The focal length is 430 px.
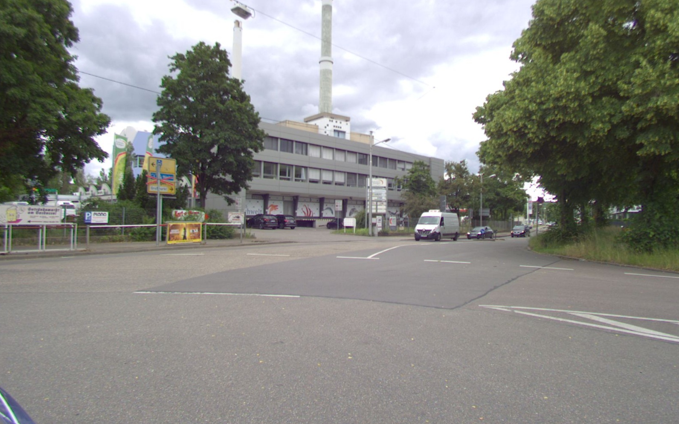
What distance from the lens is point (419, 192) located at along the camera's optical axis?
168 ft

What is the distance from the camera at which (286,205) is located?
189 ft

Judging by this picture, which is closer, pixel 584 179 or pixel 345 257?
pixel 345 257

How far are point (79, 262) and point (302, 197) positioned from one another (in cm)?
4638

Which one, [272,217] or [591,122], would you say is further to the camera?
[272,217]

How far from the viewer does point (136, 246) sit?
60.9 feet

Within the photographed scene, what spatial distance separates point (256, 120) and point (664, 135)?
2003cm

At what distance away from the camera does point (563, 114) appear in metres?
15.0

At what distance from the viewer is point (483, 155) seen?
85.0 feet

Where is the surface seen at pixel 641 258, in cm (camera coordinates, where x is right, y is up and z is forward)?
(1046, -157, 1474)

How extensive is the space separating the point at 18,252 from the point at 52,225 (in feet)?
14.2

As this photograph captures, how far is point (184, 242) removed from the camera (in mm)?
18588

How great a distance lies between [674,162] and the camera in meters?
14.2

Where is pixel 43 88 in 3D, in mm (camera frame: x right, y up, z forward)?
(-11852, 4811, 16935)

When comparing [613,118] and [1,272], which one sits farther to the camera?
[613,118]

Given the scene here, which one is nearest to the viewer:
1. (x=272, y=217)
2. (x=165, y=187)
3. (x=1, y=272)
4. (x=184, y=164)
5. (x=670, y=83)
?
(x=1, y=272)

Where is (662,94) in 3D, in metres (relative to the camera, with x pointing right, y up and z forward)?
(10.00, 3.53, 12.95)

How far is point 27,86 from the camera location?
16.5m

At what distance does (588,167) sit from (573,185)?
3.49 meters

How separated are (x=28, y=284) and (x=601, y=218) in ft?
165

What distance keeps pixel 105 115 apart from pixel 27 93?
3217 mm

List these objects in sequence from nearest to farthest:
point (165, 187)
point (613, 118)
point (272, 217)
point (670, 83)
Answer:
point (670, 83), point (613, 118), point (165, 187), point (272, 217)

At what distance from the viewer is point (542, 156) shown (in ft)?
60.9
